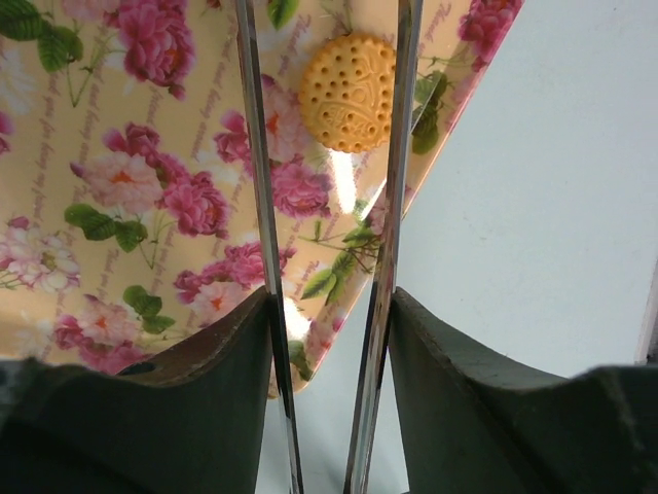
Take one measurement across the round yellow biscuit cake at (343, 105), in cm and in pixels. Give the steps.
True span: about 4.7 cm
Opposite edges: (339, 152), (351, 33)
Span in pixels = sqrt((351 - 339)^2 + (152 - 33)^2) = 120 px
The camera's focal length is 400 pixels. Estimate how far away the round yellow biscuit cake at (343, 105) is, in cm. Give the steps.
Distance = focal length * true span / span in pixels = 400 * 4.7 / 120 = 15.7 cm
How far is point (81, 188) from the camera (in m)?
0.182
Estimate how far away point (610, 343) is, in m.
0.307
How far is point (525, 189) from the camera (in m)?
0.221
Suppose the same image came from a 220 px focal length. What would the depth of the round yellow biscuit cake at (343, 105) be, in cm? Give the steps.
Distance = focal length * true span / span in pixels = 220 * 4.7 / 120 = 8.6 cm
